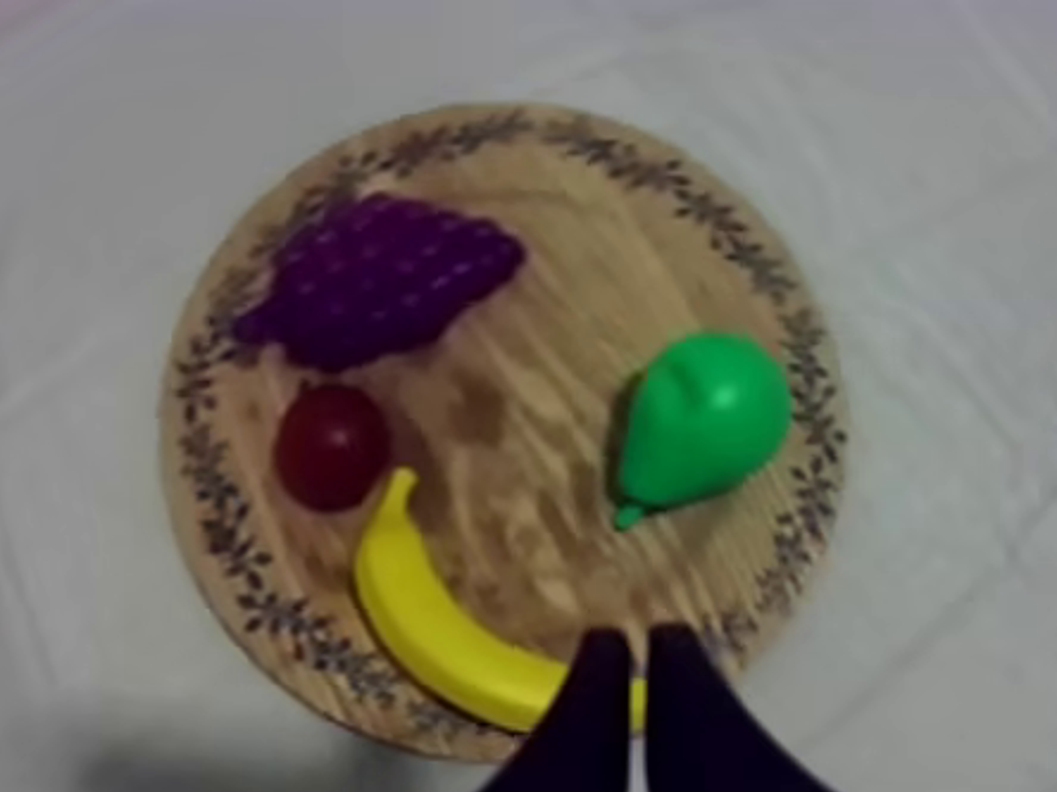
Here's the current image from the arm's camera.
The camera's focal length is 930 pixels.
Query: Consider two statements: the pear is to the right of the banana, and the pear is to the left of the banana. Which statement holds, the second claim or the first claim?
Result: The first claim.
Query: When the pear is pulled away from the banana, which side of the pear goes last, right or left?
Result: Left.
